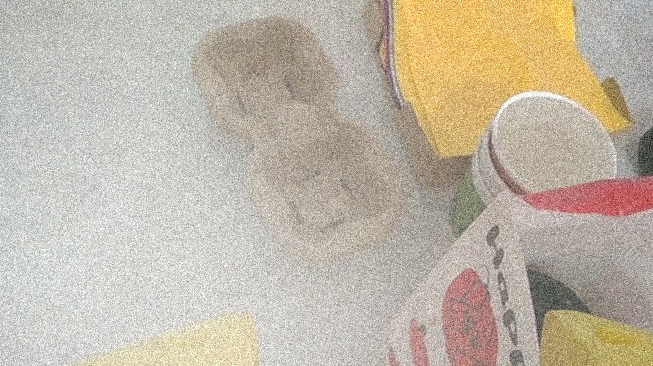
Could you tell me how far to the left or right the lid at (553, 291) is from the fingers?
Estimate: 3.6 inches to the right.
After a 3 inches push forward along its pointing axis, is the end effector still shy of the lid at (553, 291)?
Yes.
